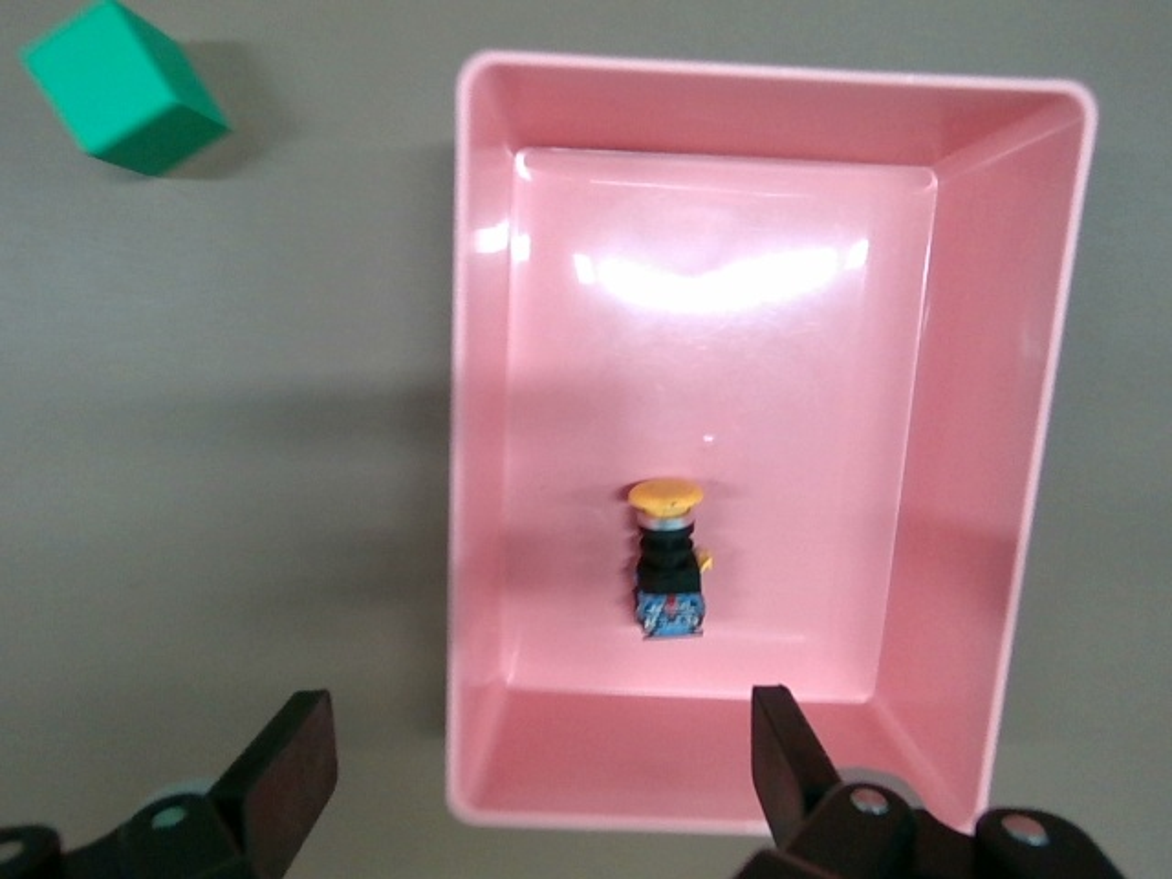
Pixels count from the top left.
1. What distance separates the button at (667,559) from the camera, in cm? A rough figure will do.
That's 37 centimetres.
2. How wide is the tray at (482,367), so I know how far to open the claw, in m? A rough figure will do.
That'd be about 0.24 metres.
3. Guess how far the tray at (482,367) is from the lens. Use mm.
Maybe 318 millimetres.
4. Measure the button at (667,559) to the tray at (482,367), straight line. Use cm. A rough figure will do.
It comes to 14 centimetres.
